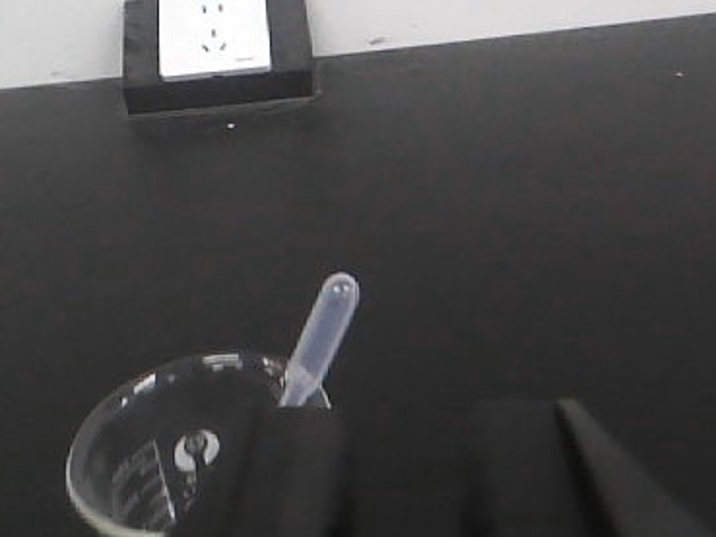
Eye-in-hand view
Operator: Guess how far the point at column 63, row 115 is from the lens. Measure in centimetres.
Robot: About 76.0 centimetres.
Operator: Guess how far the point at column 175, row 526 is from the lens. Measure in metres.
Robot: 0.093 metres.
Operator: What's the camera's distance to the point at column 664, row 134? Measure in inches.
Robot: I'd estimate 24.8 inches.
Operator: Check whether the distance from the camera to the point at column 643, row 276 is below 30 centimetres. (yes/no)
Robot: no
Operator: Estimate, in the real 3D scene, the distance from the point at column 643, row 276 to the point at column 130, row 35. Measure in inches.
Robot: About 18.4 inches apart.
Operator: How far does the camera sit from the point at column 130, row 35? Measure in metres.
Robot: Close to 0.765 metres.
